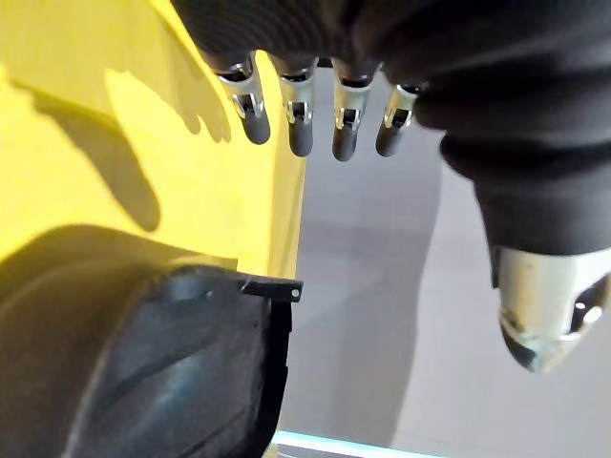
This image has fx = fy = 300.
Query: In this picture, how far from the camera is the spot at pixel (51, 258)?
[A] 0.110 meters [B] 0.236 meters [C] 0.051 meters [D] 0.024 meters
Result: [A] 0.110 meters
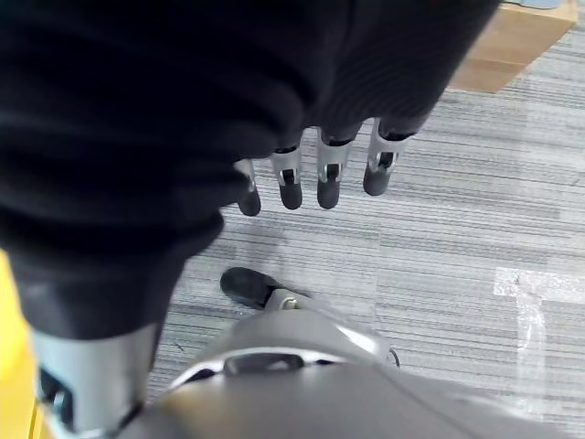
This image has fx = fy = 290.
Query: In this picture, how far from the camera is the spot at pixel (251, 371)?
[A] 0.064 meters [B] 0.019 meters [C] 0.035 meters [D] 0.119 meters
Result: [D] 0.119 meters
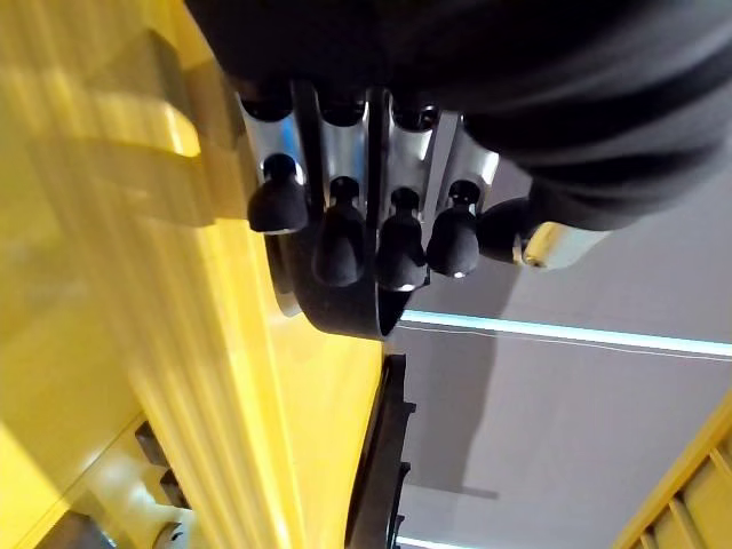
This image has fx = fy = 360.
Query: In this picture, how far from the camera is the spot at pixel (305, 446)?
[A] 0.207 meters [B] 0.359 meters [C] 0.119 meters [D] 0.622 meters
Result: [A] 0.207 meters
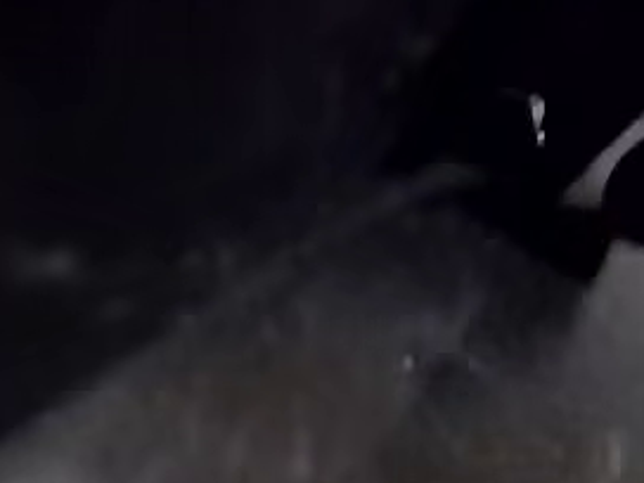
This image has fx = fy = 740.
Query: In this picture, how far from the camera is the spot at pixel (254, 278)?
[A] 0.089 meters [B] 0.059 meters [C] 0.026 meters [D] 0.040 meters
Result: [A] 0.089 meters
